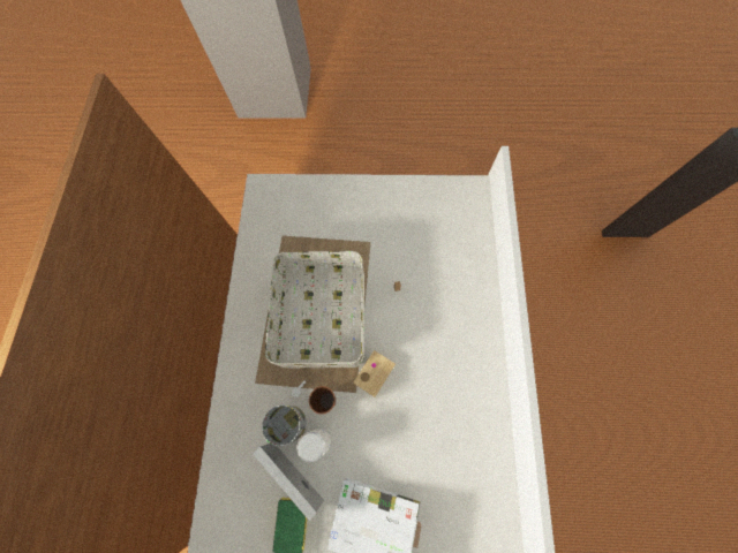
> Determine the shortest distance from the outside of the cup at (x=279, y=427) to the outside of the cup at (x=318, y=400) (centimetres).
3.9
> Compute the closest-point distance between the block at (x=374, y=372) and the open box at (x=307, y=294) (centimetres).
1.2
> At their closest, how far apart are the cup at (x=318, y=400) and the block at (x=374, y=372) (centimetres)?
5.8
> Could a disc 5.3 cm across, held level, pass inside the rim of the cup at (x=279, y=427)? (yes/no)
Yes
